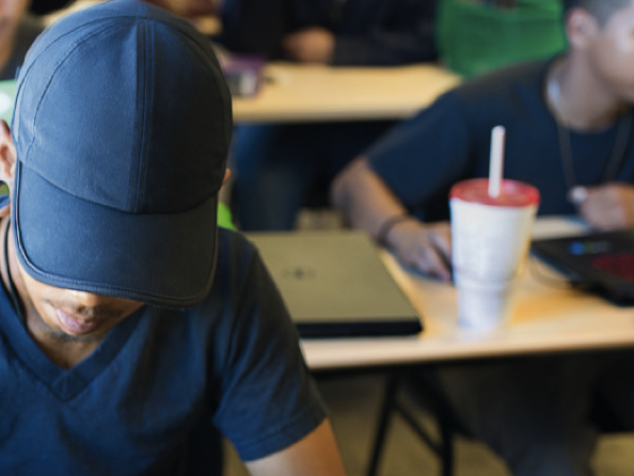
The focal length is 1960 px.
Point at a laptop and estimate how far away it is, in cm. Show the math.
Location: (336, 284)
Endpoints: (250, 236), (419, 331)
Size in the image = sqrt((419 - 250)^2 + (331 - 236)^2) = 194 px
Physical size ≈ 23.0 cm
Distance from the camera = focal length * physical size / size in the image = 1960 * 23.0 / 194 = 232.4 cm
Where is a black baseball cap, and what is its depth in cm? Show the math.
Location: (121, 155)
Endpoints: (121, 1), (121, 295)
Size in the image = 295 - 1 = 294 px
Physical size ≈ 23.0 cm
Distance from the camera = focal length * physical size / size in the image = 1960 * 23.0 / 294 = 153.3 cm
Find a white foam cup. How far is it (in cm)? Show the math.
Location: (489, 249)
Endpoints: (478, 331), (502, 181)
Size in the image = sqrt((502 - 478)^2 + (331 - 181)^2) = 152 px
Physical size ≈ 17.1 cm
Distance from the camera = focal length * physical size / size in the image = 1960 * 17.1 / 152 = 220.5 cm
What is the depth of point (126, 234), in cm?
153.3
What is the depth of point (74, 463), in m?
1.780
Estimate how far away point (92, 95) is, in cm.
152.7
